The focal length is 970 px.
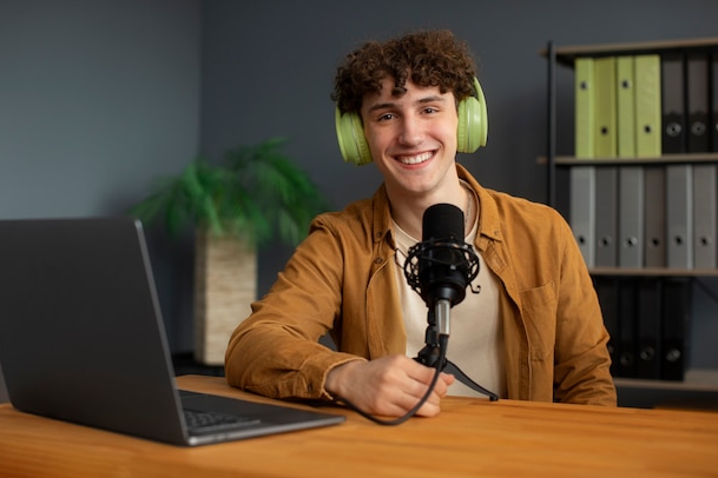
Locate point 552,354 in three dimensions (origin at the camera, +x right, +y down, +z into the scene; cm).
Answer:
(36, 22, 183)

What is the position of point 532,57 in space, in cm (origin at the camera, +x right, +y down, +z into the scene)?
(72, -75, 403)

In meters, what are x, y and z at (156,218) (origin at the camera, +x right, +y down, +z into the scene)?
(-0.89, -0.09, 4.28)

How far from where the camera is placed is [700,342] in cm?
369

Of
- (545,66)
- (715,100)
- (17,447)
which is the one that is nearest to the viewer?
(17,447)

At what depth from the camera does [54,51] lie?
383cm

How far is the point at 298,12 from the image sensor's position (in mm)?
4502

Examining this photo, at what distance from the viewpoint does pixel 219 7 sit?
15.4ft

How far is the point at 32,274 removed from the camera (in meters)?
1.12

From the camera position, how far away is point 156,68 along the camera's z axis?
441 cm

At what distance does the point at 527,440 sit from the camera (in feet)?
3.58

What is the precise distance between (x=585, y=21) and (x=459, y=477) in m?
3.33

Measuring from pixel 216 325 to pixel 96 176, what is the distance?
2.63 ft

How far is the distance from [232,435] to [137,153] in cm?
336

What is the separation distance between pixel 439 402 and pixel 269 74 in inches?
136

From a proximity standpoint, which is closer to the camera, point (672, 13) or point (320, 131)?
point (672, 13)

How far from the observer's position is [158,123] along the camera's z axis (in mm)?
4431

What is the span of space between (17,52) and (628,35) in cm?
237

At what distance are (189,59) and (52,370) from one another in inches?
144

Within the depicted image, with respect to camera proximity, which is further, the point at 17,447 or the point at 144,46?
the point at 144,46

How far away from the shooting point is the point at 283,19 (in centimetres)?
454

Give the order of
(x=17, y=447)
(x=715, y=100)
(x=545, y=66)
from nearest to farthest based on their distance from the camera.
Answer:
(x=17, y=447)
(x=715, y=100)
(x=545, y=66)
